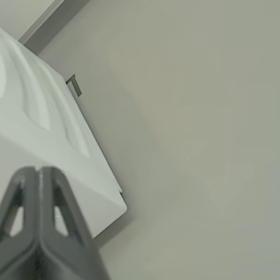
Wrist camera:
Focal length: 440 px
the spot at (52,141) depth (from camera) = 0.65 m.
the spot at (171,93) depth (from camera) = 0.83 m.
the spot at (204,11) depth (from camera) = 0.89 m.
